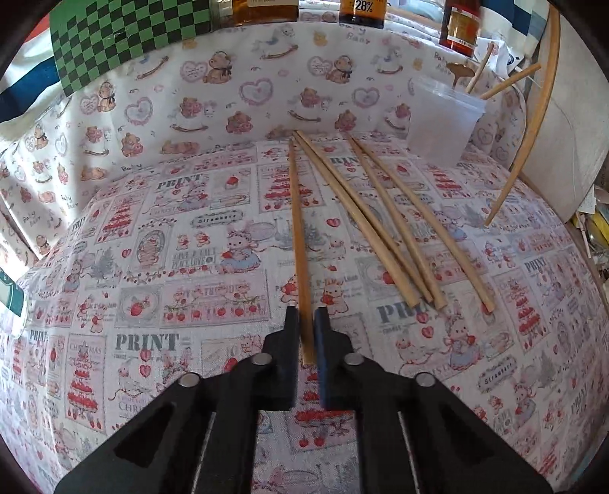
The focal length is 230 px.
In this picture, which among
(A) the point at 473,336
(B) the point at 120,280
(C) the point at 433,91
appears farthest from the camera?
(C) the point at 433,91

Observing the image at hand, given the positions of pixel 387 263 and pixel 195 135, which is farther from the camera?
pixel 195 135

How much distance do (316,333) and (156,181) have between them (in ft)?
0.785

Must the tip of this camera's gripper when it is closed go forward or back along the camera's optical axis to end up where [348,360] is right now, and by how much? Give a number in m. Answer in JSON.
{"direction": "back", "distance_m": 0.053}

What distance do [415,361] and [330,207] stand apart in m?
0.131

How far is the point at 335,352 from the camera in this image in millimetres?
87

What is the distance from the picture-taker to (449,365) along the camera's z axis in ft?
0.363

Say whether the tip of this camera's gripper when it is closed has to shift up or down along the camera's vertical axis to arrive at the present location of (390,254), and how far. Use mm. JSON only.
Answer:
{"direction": "up", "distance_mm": 34}

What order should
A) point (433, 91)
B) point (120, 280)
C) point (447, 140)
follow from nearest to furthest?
point (120, 280) → point (433, 91) → point (447, 140)

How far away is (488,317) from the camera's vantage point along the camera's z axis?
0.127m

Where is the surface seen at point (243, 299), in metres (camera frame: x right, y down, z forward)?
(-0.037, 0.028, 0.139)

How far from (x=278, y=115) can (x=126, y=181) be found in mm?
206

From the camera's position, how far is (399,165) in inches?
9.17

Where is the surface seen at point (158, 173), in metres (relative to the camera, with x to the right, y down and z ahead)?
(-0.170, -0.095, 0.226)

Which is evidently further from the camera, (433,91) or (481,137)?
(481,137)

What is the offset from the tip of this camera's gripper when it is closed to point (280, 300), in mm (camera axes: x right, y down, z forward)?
(-13, -7, 9)

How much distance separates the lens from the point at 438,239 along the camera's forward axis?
0.170 meters

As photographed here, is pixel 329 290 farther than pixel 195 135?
No

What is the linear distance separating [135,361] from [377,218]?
20.1 cm

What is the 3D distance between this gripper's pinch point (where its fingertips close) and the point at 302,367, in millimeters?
31

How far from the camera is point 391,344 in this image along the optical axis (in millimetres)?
122

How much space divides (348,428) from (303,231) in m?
0.133

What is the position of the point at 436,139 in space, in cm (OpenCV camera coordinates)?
(15.6, -13.4, 21.8)

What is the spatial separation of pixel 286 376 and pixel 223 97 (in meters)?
0.254

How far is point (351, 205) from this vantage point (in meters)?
0.180

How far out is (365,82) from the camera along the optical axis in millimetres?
217

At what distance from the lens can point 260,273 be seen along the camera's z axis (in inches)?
5.92
